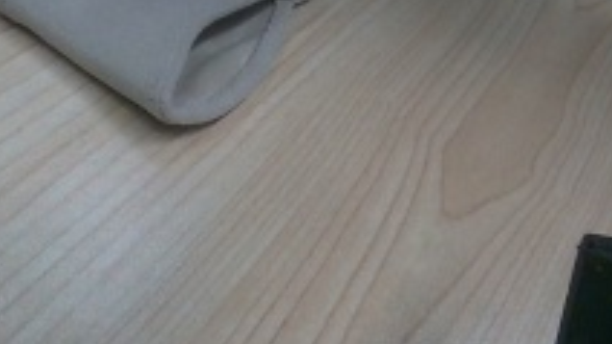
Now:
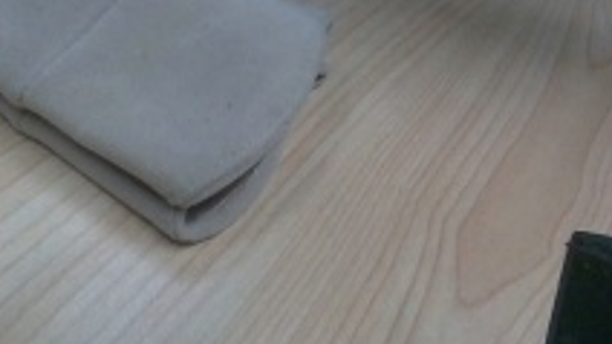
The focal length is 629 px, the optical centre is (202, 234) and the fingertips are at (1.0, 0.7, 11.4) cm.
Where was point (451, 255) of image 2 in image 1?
[437, 171]
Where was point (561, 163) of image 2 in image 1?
[545, 94]
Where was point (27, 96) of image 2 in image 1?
[9, 3]
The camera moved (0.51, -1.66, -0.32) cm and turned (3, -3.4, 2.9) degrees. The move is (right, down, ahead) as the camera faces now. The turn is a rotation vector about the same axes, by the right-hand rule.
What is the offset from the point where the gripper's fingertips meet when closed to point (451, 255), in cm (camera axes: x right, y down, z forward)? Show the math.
In image 1: (437, 171)
Lens distortion: small
With the camera's turn undone = (437, 171) rotated by (-3, 3.4, -2.9) degrees = (477, 190)
Parallax in y = 190 - 255 = -65 px
Pixels from centre = 190 - 234 = -44 px
Depth = (focal length * move down - pixels from centre * move ahead) / parallax = (629 * (-1.66) - (-44) * (-0.32)) / (-65) = (-1044.14 - 14.08) / (-65) = -1058.22 / (-65) = 16.3 cm
Right of the camera = (x - centre x) * depth / focal length = (451 - 202) * 16.3 / 629 = 6.5 cm
Down from the camera = (y - centre y) * depth / focal length = (255 - 234) * 16.3 / 629 = 0.5 cm
Offset = (right, down, depth) - fingertips = (6.5, 0.5, 16.3) - (1.0, 0.7, 11.4) = (5.5, -0.2, 4.9) cm
Would the fingertips close on that exact spot? no
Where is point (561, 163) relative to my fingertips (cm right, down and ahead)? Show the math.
In image 1: (545, 94)
Lens distortion: small
With the camera's turn undone = (545, 94) rotated by (-3, 3.4, -2.9) degrees = (584, 106)
Parallax in y = 106 - 163 = -57 px
Pixels from centre = 106 - 234 = -128 px
Depth = (focal length * move down - pixels from centre * move ahead) / parallax = (629 * (-1.66) - (-128) * (-0.32)) / (-57) = (-1044.14 - 40.96) / (-57) = -1085.1 / (-57) = 19.0 cm
Right of the camera = (x - centre x) * depth / focal length = (561 - 202) * 19.0 / 629 = 10.8 cm
Down from the camera = (y - centre y) * depth / focal length = (163 - 234) * 19.0 / 629 = -2.1 cm
Offset = (right, down, depth) - fingertips = (10.8, -2.1, 19.0) - (1.0, 0.7, 11.4) = (9.8, -2.8, 7.6) cm
Would the fingertips close on that exact spot? no
